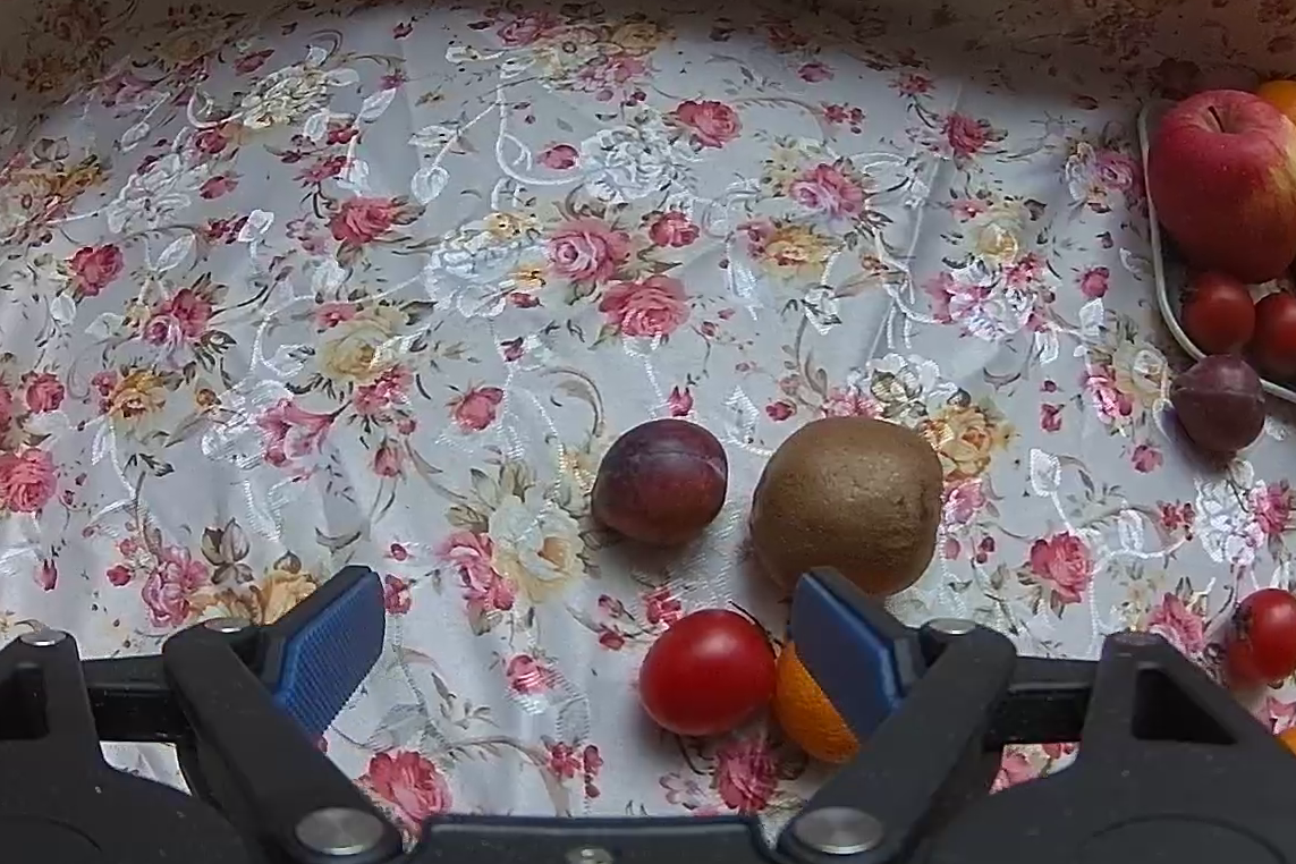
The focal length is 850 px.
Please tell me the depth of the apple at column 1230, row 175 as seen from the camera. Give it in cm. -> 23.8 cm
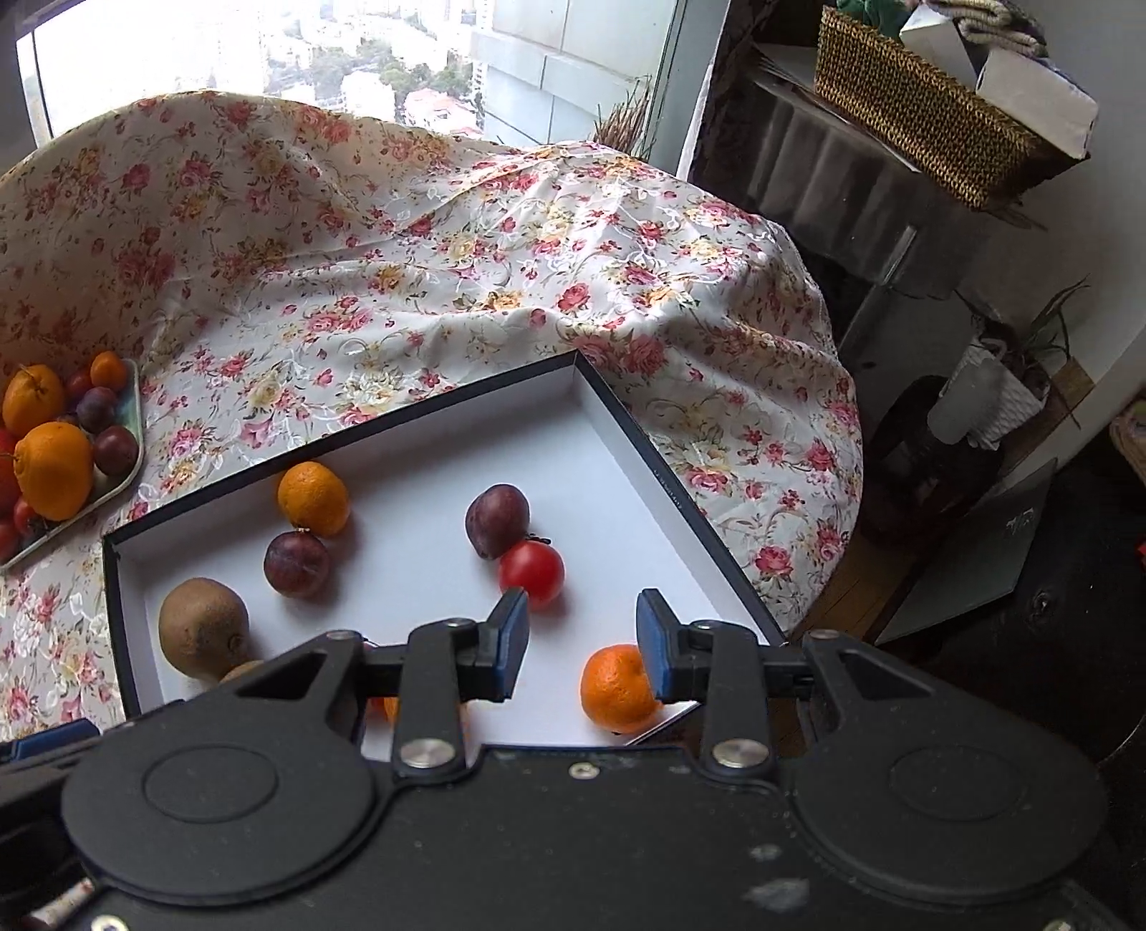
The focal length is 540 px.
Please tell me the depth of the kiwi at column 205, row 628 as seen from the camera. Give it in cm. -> 19.8 cm
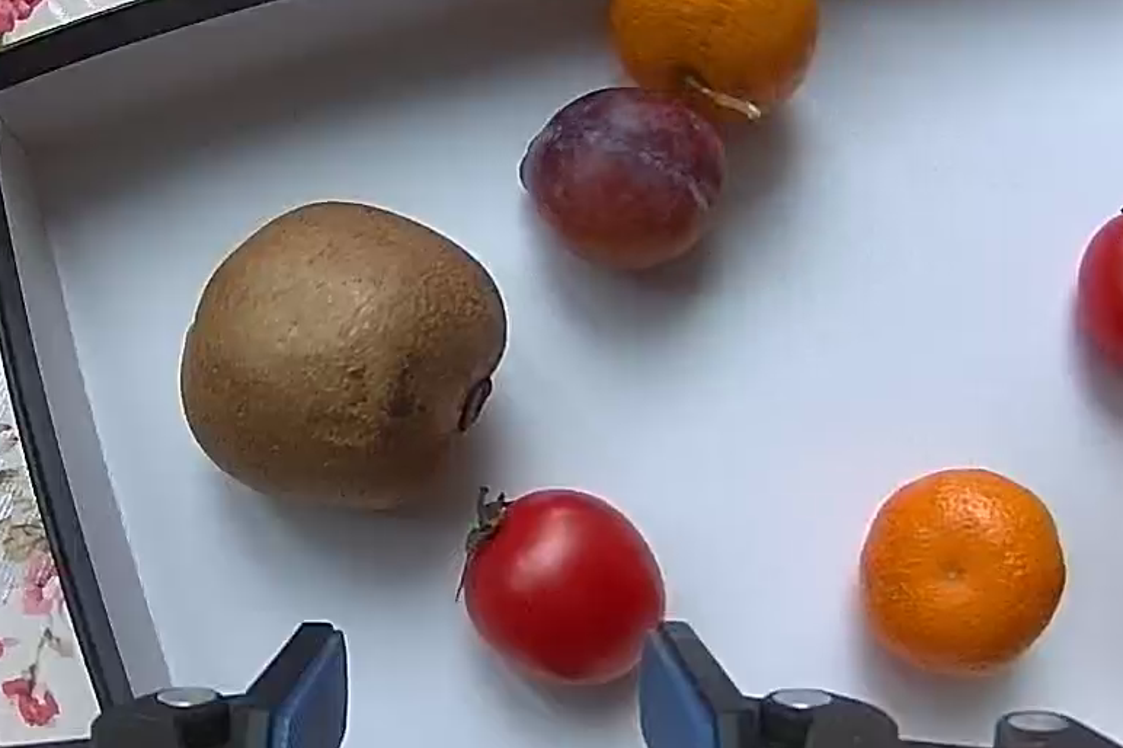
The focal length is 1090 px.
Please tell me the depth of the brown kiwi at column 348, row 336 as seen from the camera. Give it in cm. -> 16.8 cm
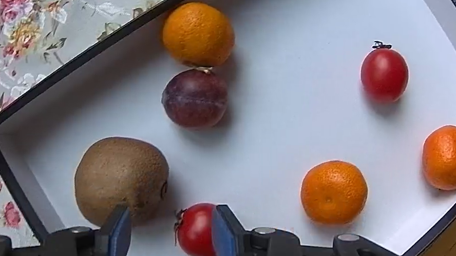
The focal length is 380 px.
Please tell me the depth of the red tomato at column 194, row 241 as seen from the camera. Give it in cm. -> 20.8 cm
